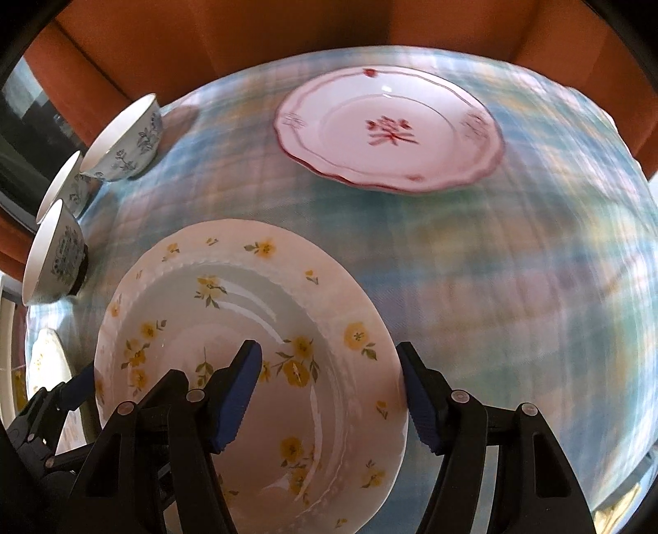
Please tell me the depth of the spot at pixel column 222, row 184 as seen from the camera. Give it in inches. About 7.5 in
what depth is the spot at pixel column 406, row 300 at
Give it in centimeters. About 14.0 cm
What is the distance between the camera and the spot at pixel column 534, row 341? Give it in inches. About 4.6 in
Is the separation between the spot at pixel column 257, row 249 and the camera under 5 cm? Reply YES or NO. NO
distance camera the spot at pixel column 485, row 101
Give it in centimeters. About 19.4 cm
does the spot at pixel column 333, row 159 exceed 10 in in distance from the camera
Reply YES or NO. NO
